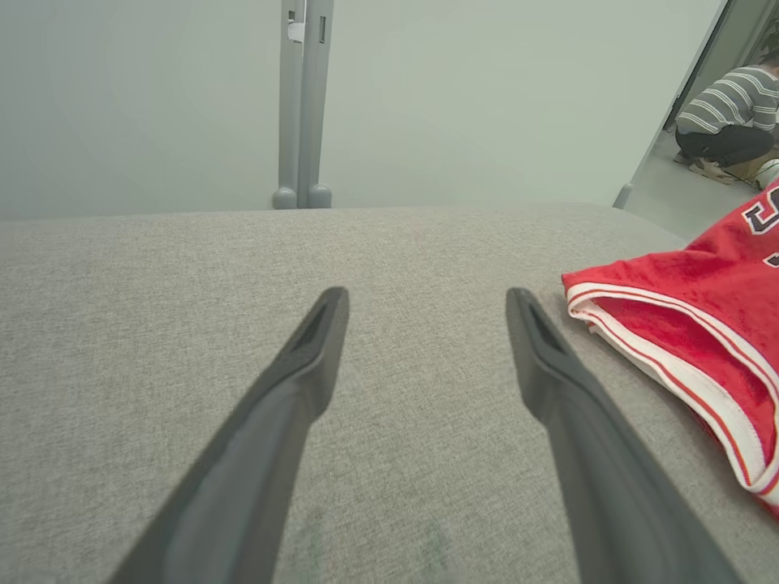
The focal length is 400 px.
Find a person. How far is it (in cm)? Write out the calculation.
Pixel: (738, 113)
Opposite edges: (715, 81), (769, 147)
Apparent span = sqrt((769 - 715)^2 + (147 - 81)^2) = 85 px
Actual span ≈ 53.1 cm
Distance from the camera = focal length * actual span / apparent span = 400 * 53.1 / 85 = 249.9 cm
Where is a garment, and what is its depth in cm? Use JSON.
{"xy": [772, 324], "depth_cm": 25.6}
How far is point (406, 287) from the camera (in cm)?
28.3
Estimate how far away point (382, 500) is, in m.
0.160
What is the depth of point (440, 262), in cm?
32.7
